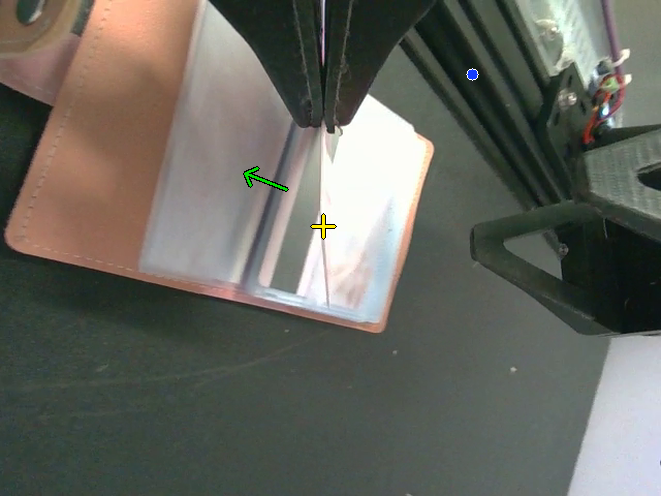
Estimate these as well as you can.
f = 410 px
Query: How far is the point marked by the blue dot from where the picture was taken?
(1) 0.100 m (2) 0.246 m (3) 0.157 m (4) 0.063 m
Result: 2
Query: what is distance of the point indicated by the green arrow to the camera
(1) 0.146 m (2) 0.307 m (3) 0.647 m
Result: 1
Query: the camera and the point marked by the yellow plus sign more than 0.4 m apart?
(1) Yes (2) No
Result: 2
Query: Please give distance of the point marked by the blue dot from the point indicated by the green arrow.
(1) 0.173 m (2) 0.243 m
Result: 1
